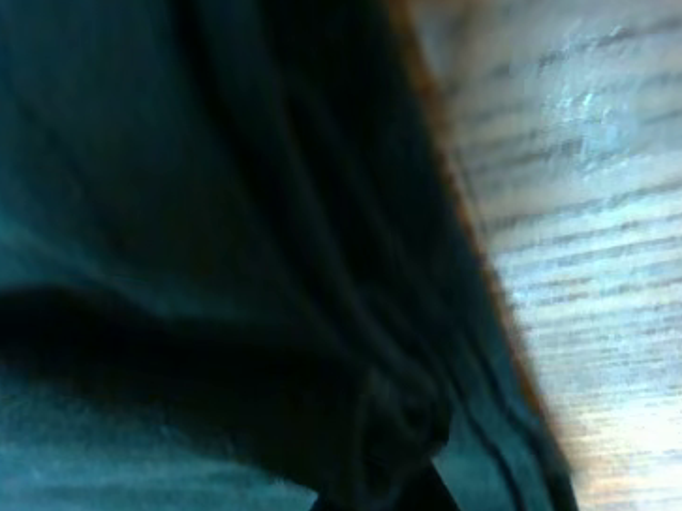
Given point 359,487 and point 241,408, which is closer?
point 359,487

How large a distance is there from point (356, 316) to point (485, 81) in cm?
3.9

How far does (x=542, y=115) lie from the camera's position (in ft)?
0.21

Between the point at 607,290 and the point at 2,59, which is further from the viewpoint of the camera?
the point at 607,290

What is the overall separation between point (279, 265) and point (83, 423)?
5.0cm

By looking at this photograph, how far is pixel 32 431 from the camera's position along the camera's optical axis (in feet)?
0.35

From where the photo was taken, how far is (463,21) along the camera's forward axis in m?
0.06

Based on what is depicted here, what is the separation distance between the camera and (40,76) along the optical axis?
64mm

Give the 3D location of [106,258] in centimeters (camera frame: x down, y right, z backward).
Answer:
(0.0, -3.0, -8.1)

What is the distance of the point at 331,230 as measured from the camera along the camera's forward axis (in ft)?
0.25

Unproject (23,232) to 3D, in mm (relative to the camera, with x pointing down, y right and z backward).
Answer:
(-3, -40, -80)

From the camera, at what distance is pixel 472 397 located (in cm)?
10.4

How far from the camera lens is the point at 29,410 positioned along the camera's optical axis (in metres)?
0.10

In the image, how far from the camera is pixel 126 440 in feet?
0.35

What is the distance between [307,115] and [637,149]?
0.122 feet

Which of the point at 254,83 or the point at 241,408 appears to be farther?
the point at 241,408

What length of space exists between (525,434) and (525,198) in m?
0.06

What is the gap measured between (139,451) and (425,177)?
7.4 centimetres

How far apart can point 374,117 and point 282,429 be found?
5.7 centimetres

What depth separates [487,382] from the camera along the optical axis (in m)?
0.10

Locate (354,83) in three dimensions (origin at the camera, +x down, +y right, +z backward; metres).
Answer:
(-0.018, 0.002, -0.064)
